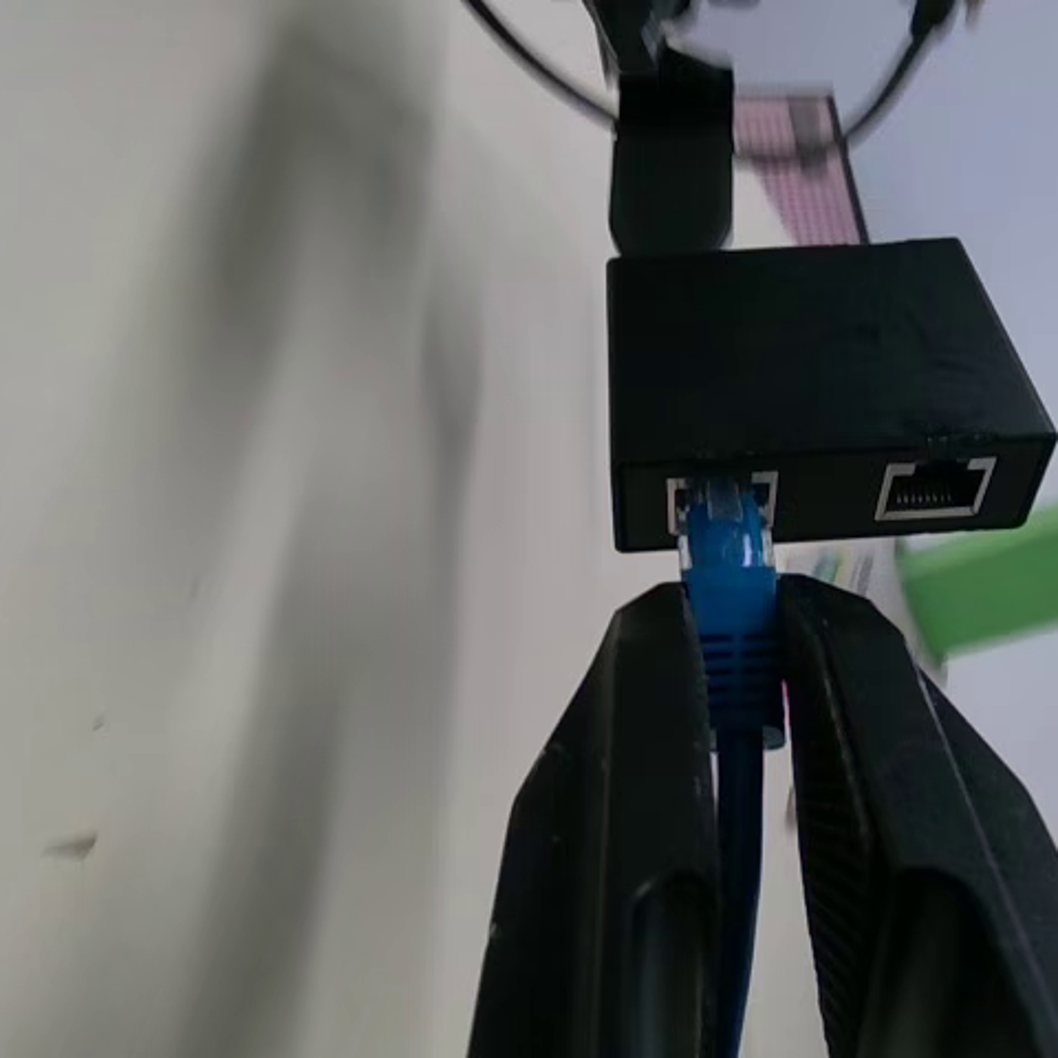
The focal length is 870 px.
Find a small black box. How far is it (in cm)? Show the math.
Pixel: (856, 375)
Edge pixels: (612, 404), (1030, 382)
Size in the image = sqrt((1030 - 612)^2 + (404 - 382)^2) = 419 px
Actual size ≈ 5.8 cm
Distance from the camera = focal length * actual size / size in the image = 870 * 5.8 / 419 = 12.0 cm
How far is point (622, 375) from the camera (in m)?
0.122
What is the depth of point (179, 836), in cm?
14.6
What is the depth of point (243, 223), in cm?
20.0
